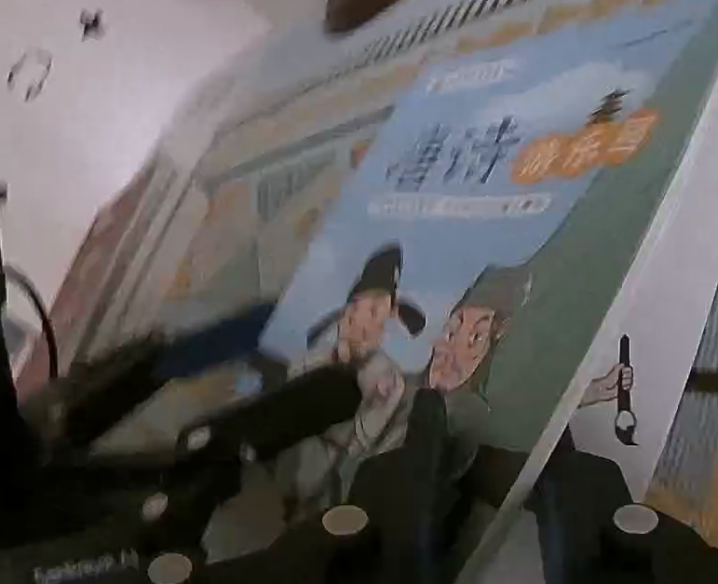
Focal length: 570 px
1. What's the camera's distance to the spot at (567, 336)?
12.6 cm.
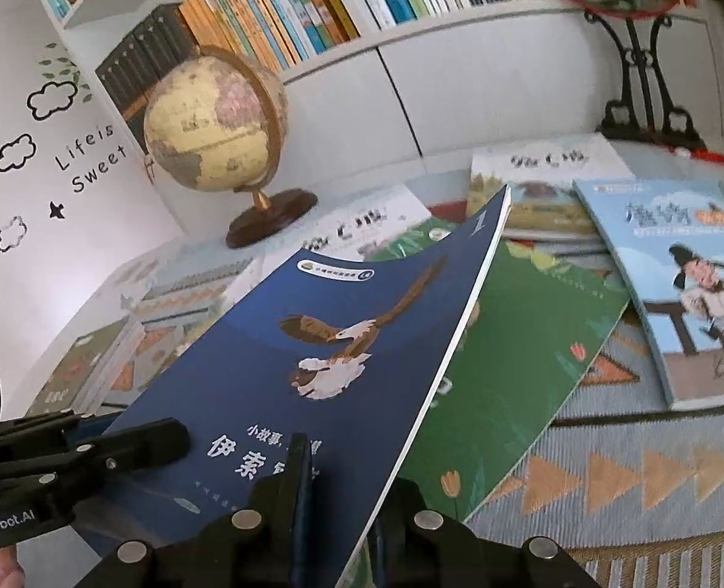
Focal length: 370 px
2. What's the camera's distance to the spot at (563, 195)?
28.4 cm.
